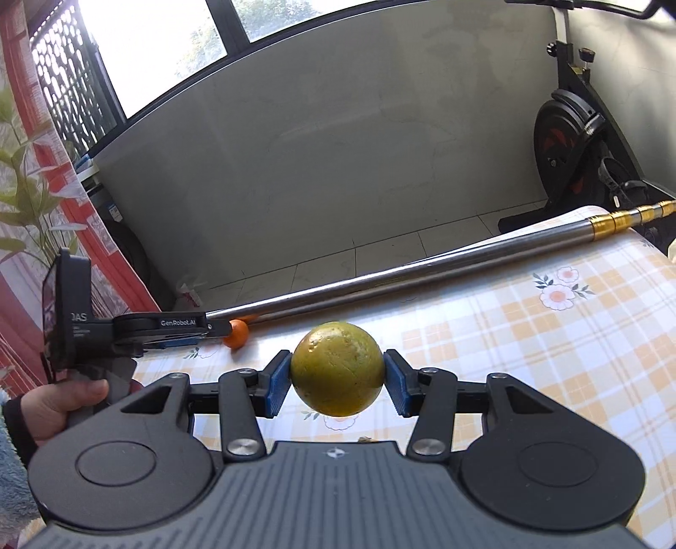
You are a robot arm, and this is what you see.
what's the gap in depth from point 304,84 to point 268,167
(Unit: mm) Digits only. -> 214
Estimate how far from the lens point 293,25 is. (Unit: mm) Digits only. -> 1028
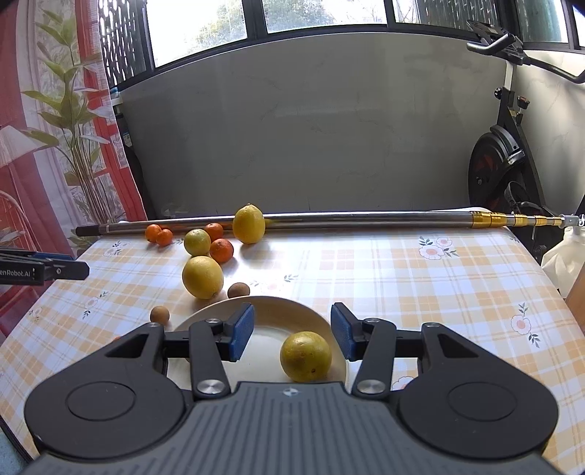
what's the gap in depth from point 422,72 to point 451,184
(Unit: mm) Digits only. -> 274
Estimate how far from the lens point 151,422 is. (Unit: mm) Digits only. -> 41
